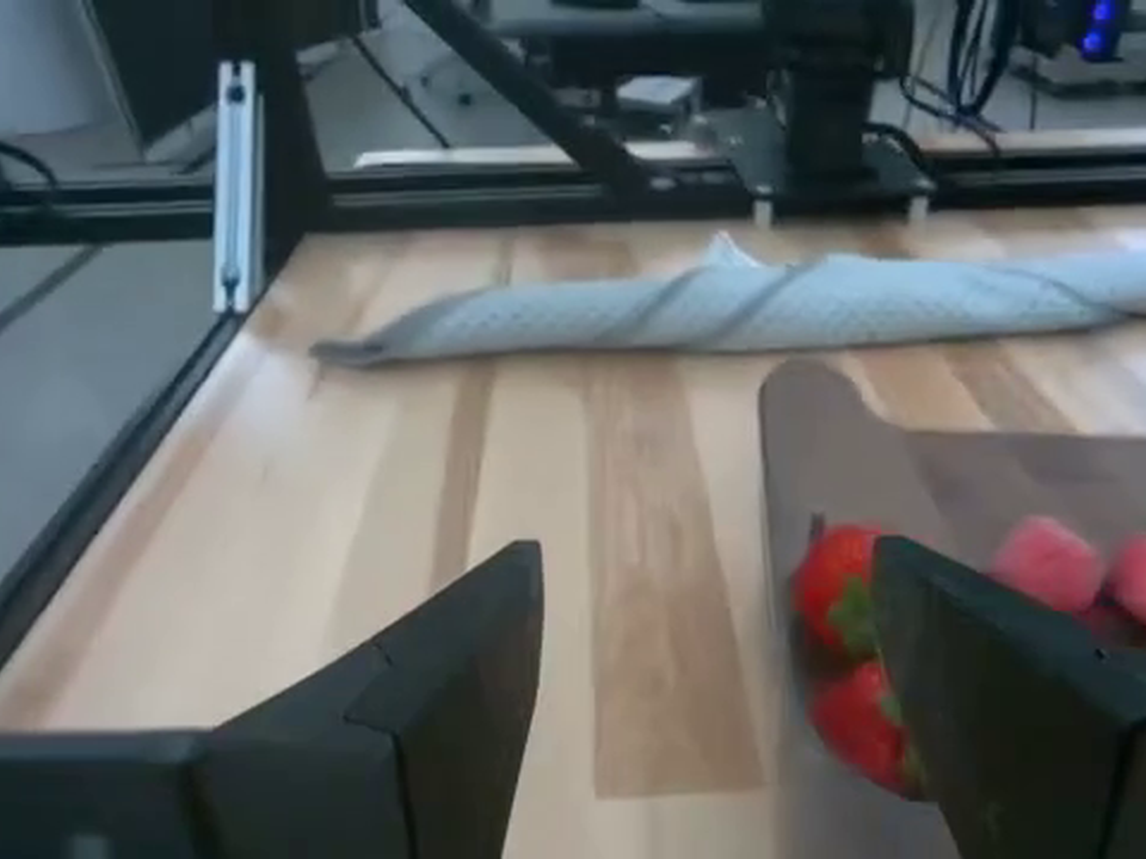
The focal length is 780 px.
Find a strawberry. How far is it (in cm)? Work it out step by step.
Location: (832, 585)
Edge pixels: (833, 649), (838, 525)
Apparent span = sqrt((838 - 833)^2 + (649 - 525)^2) = 124 px
True span ≈ 3.6 cm
Distance = focal length * true span / apparent span = 780 * 3.6 / 124 = 22.6 cm
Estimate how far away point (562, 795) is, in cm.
20.6
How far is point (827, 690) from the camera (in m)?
0.208
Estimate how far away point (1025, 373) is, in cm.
36.9
